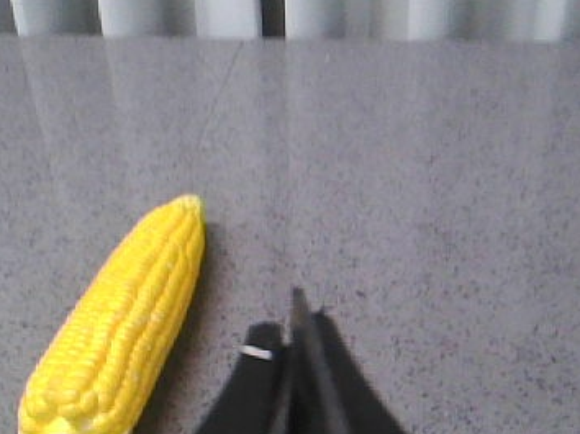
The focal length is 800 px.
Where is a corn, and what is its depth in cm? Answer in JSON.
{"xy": [90, 385], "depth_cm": 32.2}
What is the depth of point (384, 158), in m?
0.554
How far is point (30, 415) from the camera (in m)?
0.322
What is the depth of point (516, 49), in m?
0.707
